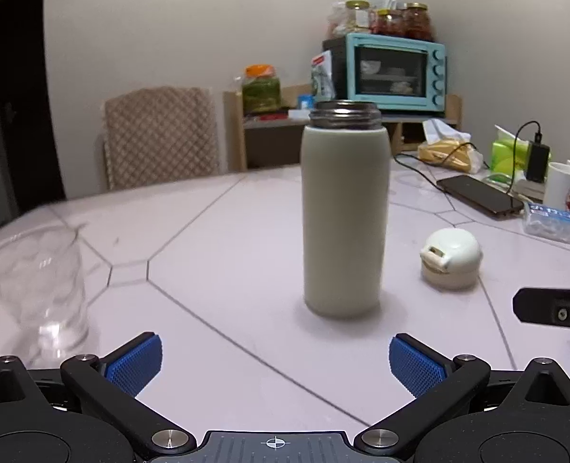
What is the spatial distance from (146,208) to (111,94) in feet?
3.19

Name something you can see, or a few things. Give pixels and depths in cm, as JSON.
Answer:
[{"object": "table", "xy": [225, 230], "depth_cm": 46.2}]

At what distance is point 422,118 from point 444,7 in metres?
0.52

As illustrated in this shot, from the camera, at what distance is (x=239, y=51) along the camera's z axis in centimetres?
130.6

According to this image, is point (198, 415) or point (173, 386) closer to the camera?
point (198, 415)

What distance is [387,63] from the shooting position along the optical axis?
1235 mm

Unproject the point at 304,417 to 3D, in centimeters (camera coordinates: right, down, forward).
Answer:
(1.2, 11.3, 19.6)

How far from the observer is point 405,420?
0.215 feet

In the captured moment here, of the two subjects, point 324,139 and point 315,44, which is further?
point 315,44

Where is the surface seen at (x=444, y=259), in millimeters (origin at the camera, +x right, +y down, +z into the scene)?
(145, 24, 303)

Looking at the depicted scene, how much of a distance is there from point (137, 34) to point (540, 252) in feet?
4.78

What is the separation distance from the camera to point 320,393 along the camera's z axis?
0.704 ft

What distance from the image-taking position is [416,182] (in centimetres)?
63.3

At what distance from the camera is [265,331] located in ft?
0.91

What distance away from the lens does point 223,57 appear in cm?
130.1

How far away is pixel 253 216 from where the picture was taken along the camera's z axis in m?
0.50

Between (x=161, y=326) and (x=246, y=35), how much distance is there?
133.6cm

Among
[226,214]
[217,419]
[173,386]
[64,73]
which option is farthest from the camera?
[64,73]
